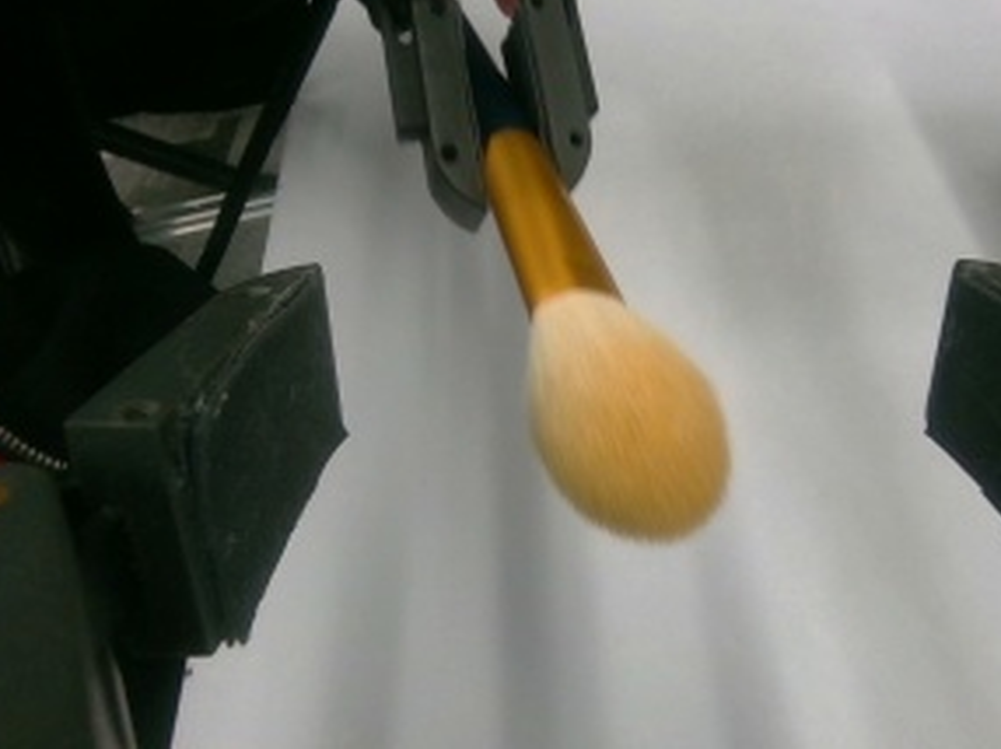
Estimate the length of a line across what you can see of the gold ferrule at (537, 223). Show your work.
Real span ≈ 1.2 cm
Edge pixels: (506, 239), (572, 206)
Span in the image = √((572 − 506)² + (239 − 206)²) = 74 px
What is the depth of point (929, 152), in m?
0.27
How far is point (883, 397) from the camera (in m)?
0.22
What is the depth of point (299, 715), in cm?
19.9
